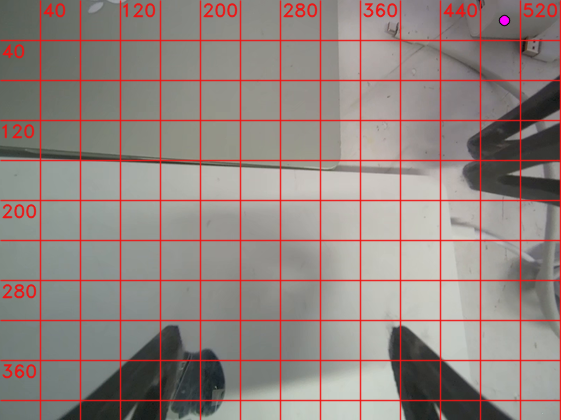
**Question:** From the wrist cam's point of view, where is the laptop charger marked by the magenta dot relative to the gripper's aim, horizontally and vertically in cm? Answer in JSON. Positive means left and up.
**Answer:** {"left_cm": -18.0, "up_cm": 13.0}

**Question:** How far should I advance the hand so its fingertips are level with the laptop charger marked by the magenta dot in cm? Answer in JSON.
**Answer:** {"value_cm": 17.9}

